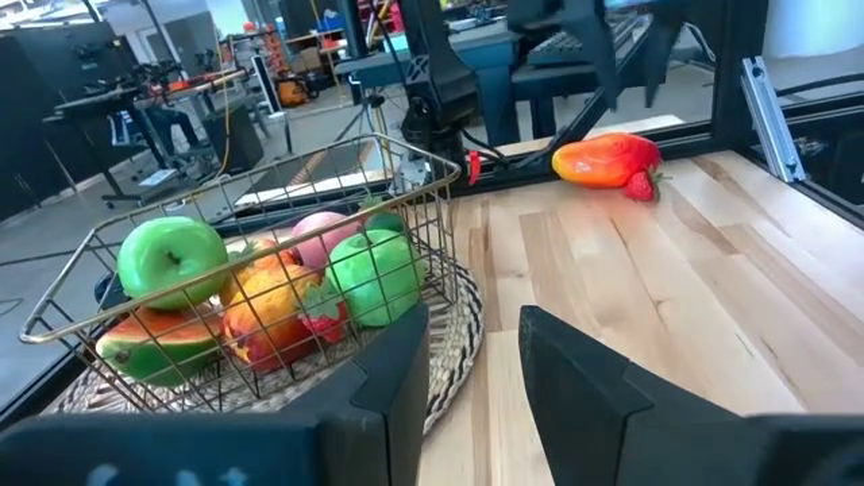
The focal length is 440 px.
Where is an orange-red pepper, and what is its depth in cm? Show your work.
Location: (609, 159)
Edge pixels: (552, 159), (659, 159)
Apparent size = 659 - 552 = 107 px
Physical size ~ 11.8 cm
Depth = focal length * physical size / apparent size = 440 * 11.8 / 107 = 48.5 cm
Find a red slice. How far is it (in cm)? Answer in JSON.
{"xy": [149, 342], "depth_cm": 29.9}
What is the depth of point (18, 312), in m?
2.57
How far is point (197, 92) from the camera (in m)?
4.07
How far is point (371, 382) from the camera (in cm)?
6.6
